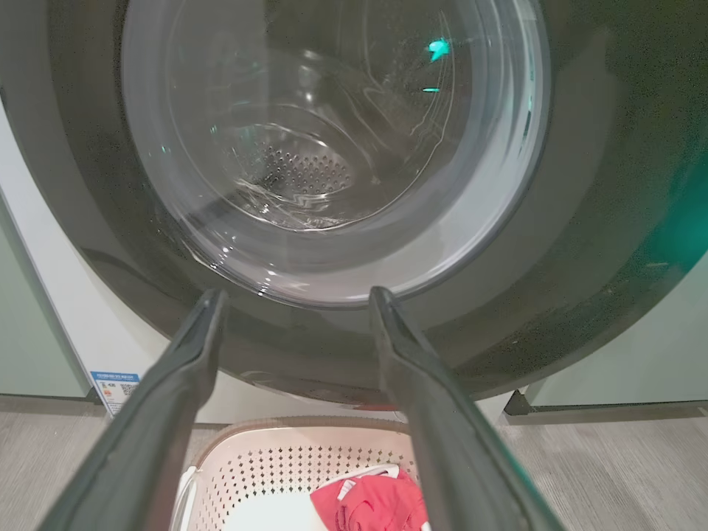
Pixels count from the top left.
- the washing machine @ <80, 302> distance to camera: 15.4 in
- blue-edged sticker pixel: <114, 389>
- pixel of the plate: can't see any plate
